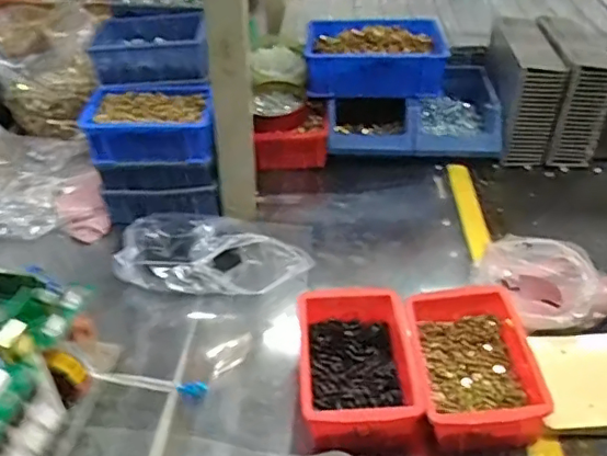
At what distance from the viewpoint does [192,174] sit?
0.728 metres

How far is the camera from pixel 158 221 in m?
0.692

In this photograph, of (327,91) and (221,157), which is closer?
(221,157)

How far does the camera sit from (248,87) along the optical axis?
0.678 meters

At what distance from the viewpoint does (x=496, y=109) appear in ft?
2.836

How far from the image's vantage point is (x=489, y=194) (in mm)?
813

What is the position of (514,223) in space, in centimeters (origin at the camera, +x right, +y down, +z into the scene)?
(26.1, -0.6, 75.7)

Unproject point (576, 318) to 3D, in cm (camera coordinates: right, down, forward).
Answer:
(25.6, 8.5, 57.2)

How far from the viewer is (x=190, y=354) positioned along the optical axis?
60.6cm

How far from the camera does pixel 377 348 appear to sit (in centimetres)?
58.1

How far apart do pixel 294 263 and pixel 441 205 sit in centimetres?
22.8

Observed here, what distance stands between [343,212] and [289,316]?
205mm

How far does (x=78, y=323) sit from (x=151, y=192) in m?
0.222

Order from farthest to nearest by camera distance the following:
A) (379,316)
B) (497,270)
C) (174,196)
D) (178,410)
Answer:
1. (174,196)
2. (497,270)
3. (379,316)
4. (178,410)

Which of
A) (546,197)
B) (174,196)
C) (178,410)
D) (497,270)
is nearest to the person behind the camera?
(178,410)

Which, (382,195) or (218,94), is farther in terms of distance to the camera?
(382,195)

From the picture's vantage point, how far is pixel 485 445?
498 mm

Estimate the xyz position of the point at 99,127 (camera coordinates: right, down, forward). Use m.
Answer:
(-0.233, -0.114, 0.696)

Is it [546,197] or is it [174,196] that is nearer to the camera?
[174,196]

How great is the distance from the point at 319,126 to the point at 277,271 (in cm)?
26.6

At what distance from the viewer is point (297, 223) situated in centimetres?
78.3

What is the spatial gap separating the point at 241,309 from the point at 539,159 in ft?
1.567

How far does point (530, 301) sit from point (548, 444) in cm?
17.8
